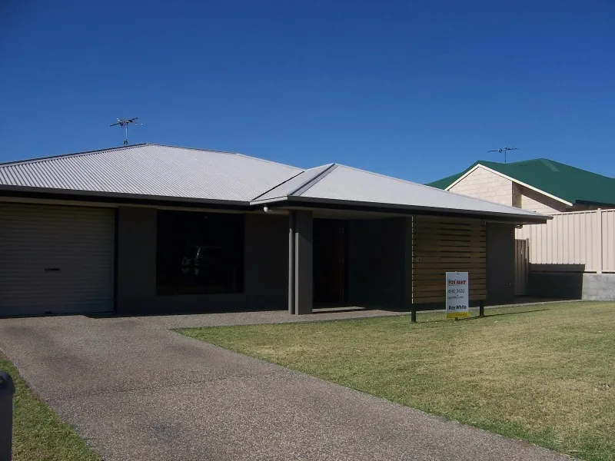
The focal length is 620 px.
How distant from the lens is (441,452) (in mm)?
5418

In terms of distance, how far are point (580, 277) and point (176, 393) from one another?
18.0 metres

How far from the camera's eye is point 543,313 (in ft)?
53.9

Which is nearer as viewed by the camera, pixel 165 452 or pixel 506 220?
pixel 165 452

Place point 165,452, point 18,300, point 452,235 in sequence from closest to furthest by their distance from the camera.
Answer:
point 165,452
point 18,300
point 452,235

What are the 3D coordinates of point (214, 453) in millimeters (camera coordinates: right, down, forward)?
(-809, 1950, 5383)

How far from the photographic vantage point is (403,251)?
1789 cm

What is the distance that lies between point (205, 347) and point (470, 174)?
22930 mm

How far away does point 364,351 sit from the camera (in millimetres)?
10375

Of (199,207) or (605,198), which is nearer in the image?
(199,207)

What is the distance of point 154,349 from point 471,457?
6476 mm

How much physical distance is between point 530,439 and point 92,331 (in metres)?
9.20

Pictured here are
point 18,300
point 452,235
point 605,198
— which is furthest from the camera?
point 605,198

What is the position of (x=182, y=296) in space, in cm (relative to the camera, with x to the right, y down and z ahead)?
(-333, 177, 1644)

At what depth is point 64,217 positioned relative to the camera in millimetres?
15516

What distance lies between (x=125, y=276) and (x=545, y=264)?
1547 centimetres

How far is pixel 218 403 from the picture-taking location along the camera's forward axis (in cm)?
698

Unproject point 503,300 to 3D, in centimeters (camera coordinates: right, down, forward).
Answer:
(646, 232, 2036)

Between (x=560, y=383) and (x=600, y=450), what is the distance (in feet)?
7.99

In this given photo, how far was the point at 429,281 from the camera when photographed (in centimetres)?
1752

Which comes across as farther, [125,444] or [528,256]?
[528,256]

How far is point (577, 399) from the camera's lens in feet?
23.2

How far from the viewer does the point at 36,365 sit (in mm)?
9008
